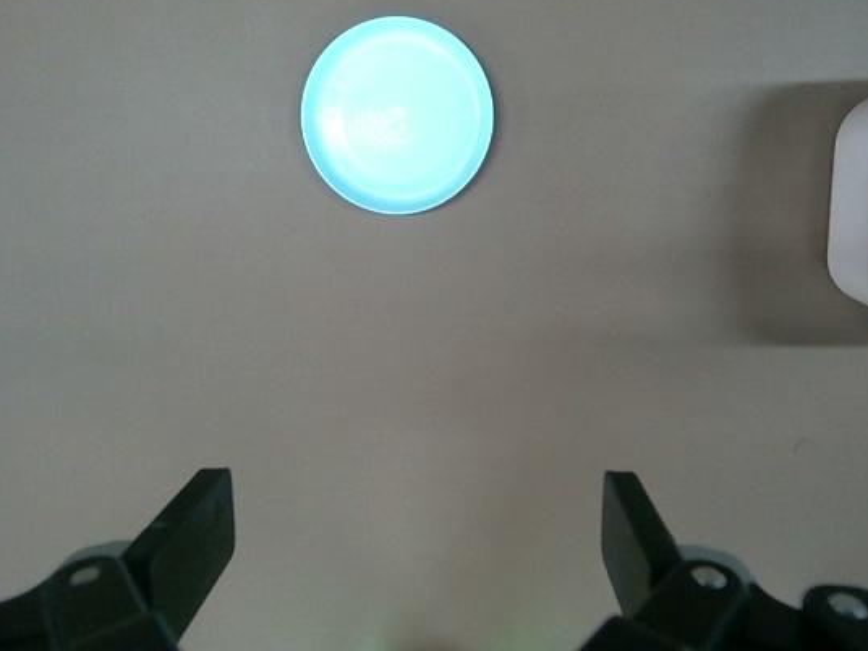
* **width of the empty blue plate at (399, 115) (cm):** 18.7
* **camera depth of the empty blue plate at (399, 115) (cm):** 60.8
